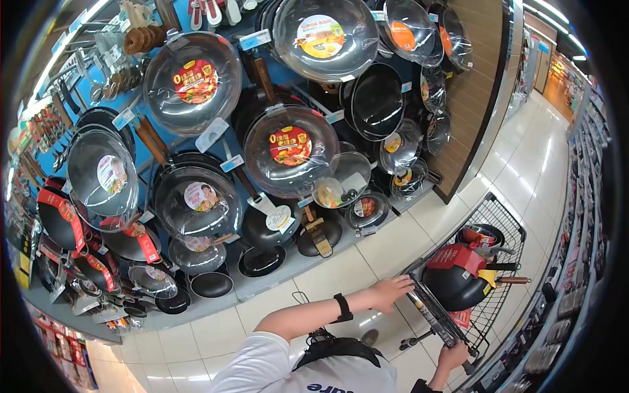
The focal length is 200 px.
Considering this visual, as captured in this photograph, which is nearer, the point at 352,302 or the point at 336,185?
the point at 352,302

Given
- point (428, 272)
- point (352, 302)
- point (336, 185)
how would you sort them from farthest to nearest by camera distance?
point (336, 185), point (428, 272), point (352, 302)

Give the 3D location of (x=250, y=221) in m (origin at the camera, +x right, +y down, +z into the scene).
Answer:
(-0.282, 0.153, 0.924)

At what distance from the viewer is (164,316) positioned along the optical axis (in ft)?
3.883

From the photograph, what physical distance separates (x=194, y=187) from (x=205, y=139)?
27.5 cm

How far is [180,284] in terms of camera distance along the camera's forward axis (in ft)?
3.911

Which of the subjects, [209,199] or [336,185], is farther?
[336,185]

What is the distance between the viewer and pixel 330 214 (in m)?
1.414

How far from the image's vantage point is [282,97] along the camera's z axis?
0.871 metres

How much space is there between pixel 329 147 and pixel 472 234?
3.257ft

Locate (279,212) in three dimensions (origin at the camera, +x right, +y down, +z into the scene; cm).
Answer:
(-15.8, 12.2, 104.6)

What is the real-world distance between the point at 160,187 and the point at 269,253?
2.945 feet

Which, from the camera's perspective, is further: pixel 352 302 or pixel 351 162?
pixel 351 162

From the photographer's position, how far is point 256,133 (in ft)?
2.327

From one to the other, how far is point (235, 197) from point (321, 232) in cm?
79.7

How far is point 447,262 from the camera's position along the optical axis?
721 mm

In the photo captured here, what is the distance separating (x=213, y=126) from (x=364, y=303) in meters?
0.671

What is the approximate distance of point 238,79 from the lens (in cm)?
51.2

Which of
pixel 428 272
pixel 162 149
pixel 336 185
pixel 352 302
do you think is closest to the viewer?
pixel 352 302

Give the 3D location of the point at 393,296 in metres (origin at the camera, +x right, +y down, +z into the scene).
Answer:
(0.234, 0.300, 0.468)

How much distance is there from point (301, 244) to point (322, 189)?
18.06 inches

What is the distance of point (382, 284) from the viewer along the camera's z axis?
1.611 feet

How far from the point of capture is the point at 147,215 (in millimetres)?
620
